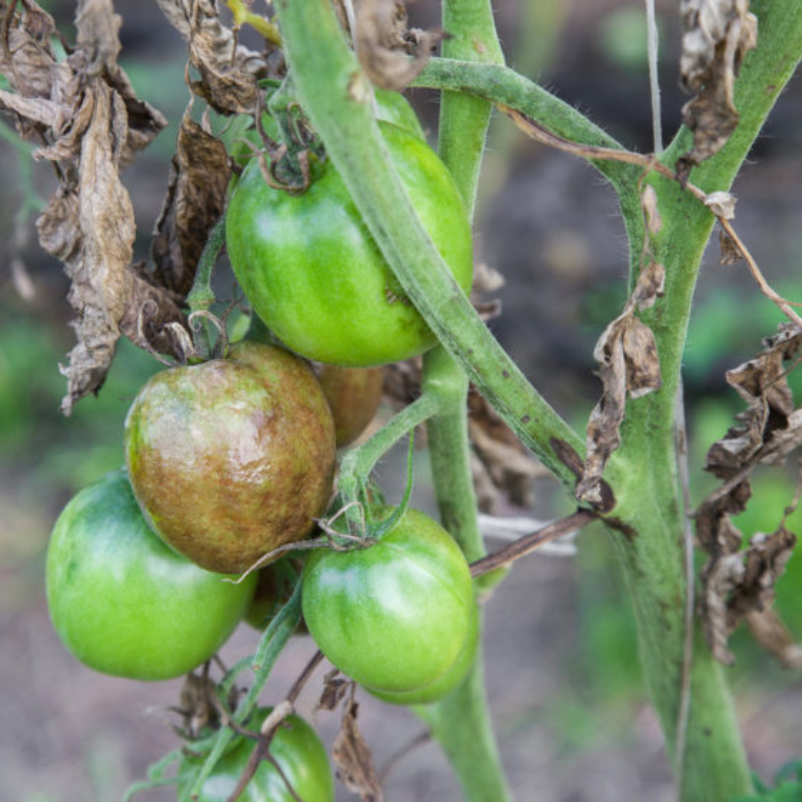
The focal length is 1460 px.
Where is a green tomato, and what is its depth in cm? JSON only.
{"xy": [340, 258], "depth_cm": 38.3}
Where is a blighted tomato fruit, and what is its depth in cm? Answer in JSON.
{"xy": [233, 453], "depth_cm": 39.2}
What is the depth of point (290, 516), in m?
0.405
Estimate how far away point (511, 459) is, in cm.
54.7
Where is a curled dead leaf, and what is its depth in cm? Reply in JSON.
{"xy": [621, 379], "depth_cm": 40.2}
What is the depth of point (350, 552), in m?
0.406
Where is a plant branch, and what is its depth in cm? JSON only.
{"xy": [532, 542], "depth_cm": 43.5}
